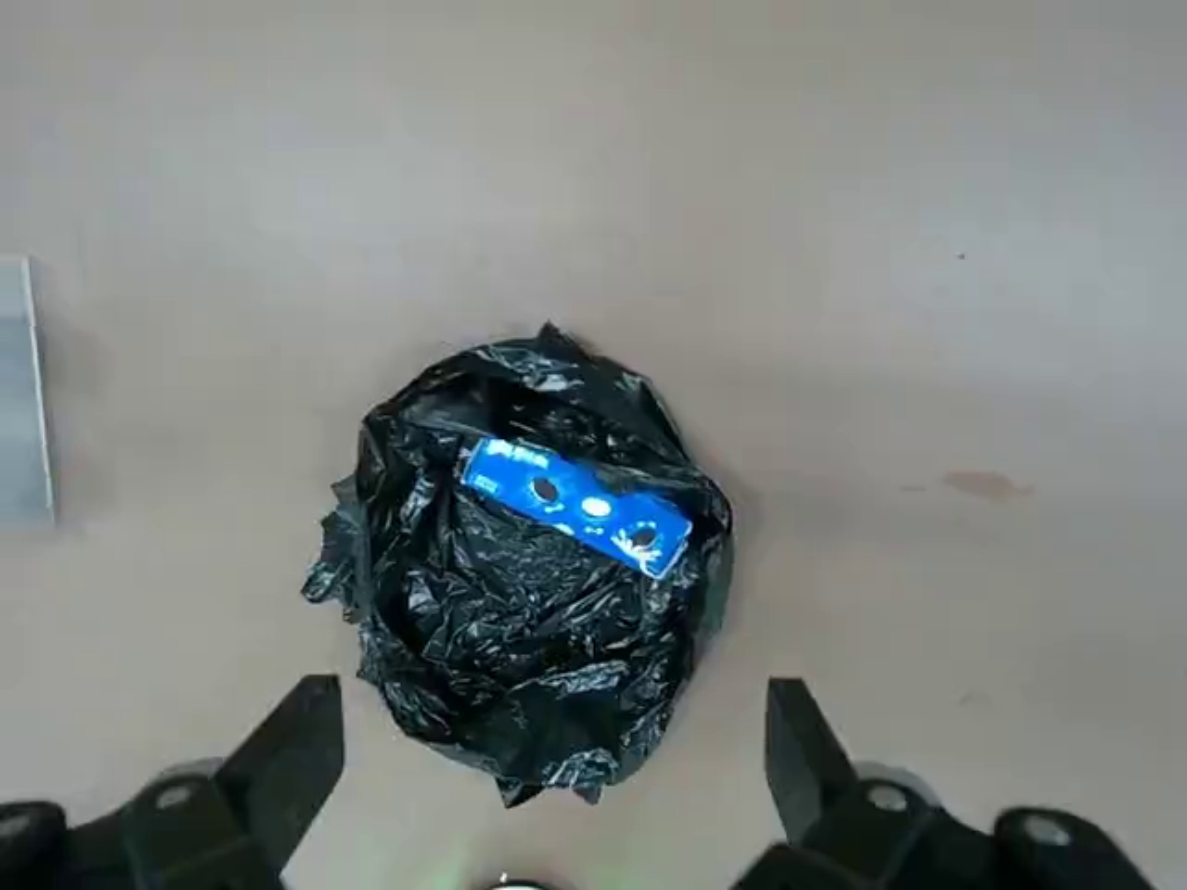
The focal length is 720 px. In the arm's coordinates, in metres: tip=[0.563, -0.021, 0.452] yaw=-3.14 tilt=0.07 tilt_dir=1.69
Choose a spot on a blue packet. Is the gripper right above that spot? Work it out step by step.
Blue packet: at (577, 507)
Where the gripper would land: (589, 423)
Gap right in the image ≈ -0.009 m
Gap up in the image ≈ -0.068 m
Image right, in the arm's axes = (cos(yaw), sin(yaw)) = (cos(-3.14), sin(-3.14)) = (-1.000, -0.002)
Image up, in the arm's axes = (-sin(yaw), cos(yaw)) = (0.002, -1.000)
Move = gap right * image right + gap up * image up = -0.009 * (-1.000, -0.002) + (-0.068) * (0.002, -1.000) = (0.009, 0.068) m
Target = tip + move = (0.563, -0.021) + (0.009, 0.068) = (0.572, 0.047) m
Distance to move = sqrt(0.009^2 + 0.068^2) = 0.069 m
Lined up (within 0.02 m)? 0.069 >= 0.02, so no
